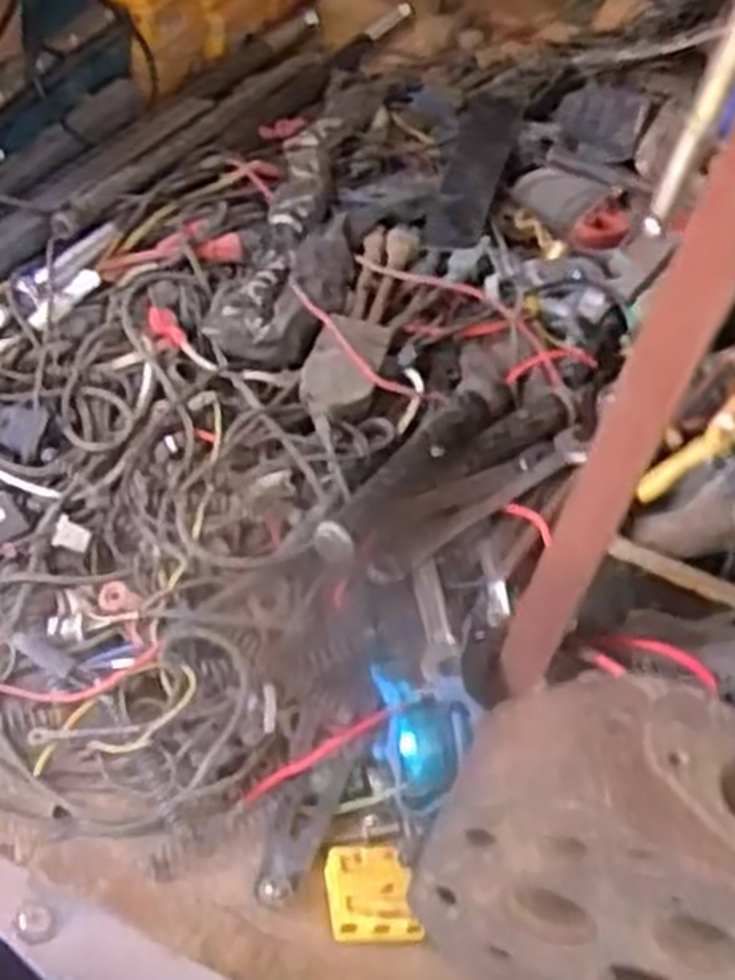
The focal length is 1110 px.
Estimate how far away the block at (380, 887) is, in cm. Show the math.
Edges: (330, 928), (423, 928)
Real size ≈ 4.4 cm
Size in pixels = 423 - 330 = 93 px
Depth = focal length * real size / size in pixels = 1110 * 4.4 / 93 = 52.5 cm
